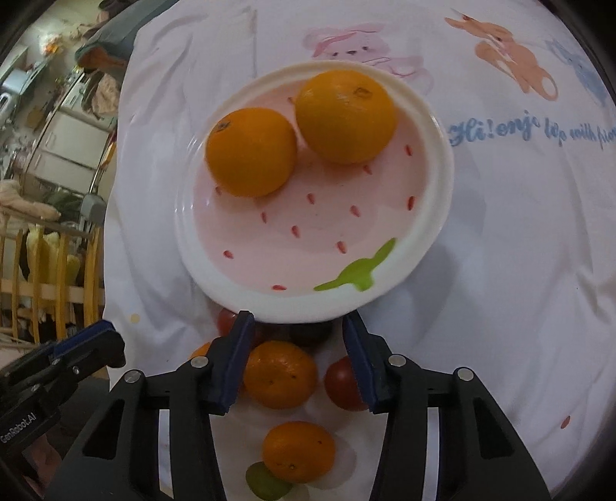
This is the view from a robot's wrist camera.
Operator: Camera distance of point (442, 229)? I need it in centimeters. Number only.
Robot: 11.6
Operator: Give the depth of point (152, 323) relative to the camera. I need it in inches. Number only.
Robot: 6.8
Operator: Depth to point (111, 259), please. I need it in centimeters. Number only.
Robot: 20.1
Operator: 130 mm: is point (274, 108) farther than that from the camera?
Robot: yes
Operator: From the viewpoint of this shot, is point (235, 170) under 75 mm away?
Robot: no
